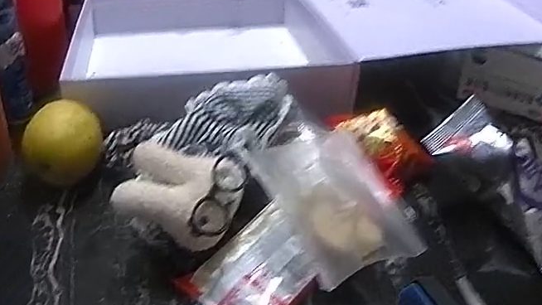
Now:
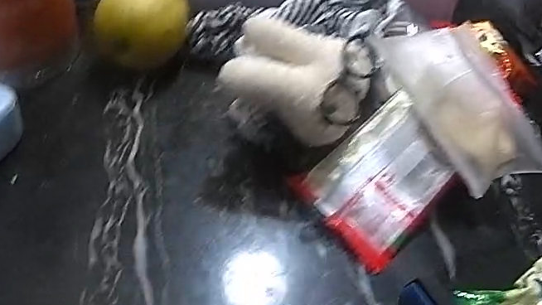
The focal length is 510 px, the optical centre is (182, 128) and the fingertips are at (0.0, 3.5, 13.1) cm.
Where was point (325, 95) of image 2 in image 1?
[195, 211]
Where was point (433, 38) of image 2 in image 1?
[297, 149]
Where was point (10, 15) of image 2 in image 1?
out of view
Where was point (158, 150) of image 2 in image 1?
[74, 257]
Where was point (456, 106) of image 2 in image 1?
[317, 208]
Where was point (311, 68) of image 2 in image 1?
[185, 187]
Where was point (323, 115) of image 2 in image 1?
[194, 228]
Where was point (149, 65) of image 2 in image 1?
[68, 182]
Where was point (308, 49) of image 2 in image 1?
[185, 169]
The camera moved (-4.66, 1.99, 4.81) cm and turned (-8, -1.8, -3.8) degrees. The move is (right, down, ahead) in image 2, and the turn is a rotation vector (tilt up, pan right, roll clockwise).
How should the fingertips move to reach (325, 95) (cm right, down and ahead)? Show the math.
Same point in image 1: (195, 211)
Lens distortion: small
Corrected for the turn = (195, 211) rotated by (8, 1.8, 3.8) degrees = (208, 140)
Parallax in x = 208 − 325 = -117 px
Pixels from centre = 208 − 182 = 26 px
Depth = (focal length × move right − pixels from centre × move ahead) / parallax = (510 × (-4.66) − 26 × 4.81) / (-117) = (-2376.6 − 125.06) / (-117) = -2501.66 / (-117) = 21.4 cm
Right of the camera ≈ 6.2 cm
Down from the camera ≈ -1.4 cm
From the fingertips = (right, down, depth) − fingertips = (6.2, -1.4, 21.4) − (0.0, 3.5, 13.1) = (6.2, -4.9, 8.3) cm
Between the fingers? no
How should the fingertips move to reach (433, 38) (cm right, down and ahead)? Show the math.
Same point in image 1: (297, 149)
Lens distortion: too large to triangulate
Depth by eye ≈ 21.4 cm
Right of the camera ≈ 11.7 cm
Down from the camera ≈ -4.2 cm
From the fingertips = (right, down, depth) − fingertips = (11.7, -4.2, 21.4) − (0.0, 3.5, 13.1) = (11.7, -7.7, 8.3) cm
Between the fingers? no
